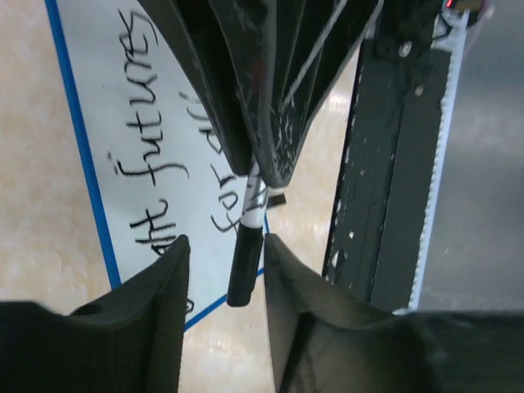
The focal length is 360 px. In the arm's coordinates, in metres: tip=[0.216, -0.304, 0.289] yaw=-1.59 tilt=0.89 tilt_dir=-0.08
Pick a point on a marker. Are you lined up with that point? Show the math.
Marker: pixel (249, 237)
Spot straight below the gripper: (212, 222)
Error right in the picture: about 0.010 m
Error up in the picture: about 0.001 m
Picture right, in the arm's axes = (cos(yaw), sin(yaw)) = (cos(-1.59), sin(-1.59)) = (-0.019, -1.000)
Picture up, in the arm's axes = (-sin(yaw), cos(yaw)) = (1.000, -0.019)
Move = error right * picture right + error up * picture up = 0.010 * (-0.019, -1.000) + 0.001 * (1.000, -0.019) = (0.001, -0.010) m
Target = tip + move = (0.216, -0.304) + (0.001, -0.010) = (0.217, -0.314) m
Distance to move = sqrt(0.001^2 + (-0.010)^2) = 0.010 m
Lined up (within 0.02 m)? 0.010 < 0.02, so yes
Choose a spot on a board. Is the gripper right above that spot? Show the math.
Board: pixel (164, 187)
Spot straight below the gripper: (212, 222)
Error right in the picture: about -0.039 m
Error up in the picture: about 0.028 m
Picture right, in the arm's axes = (cos(yaw), sin(yaw)) = (cos(-1.59), sin(-1.59)) = (-0.019, -1.000)
Picture up, in the arm's axes = (-sin(yaw), cos(yaw)) = (1.000, -0.019)
Move = error right * picture right + error up * picture up = -0.039 * (-0.019, -1.000) + 0.028 * (1.000, -0.019) = (0.029, 0.038) m
Target = tip + move = (0.216, -0.304) + (0.029, 0.038) = (0.245, -0.266) m
Distance to move = sqrt(0.029^2 + 0.038^2) = 0.048 m
Lined up (within 0.02 m)? 0.048 >= 0.02, so no
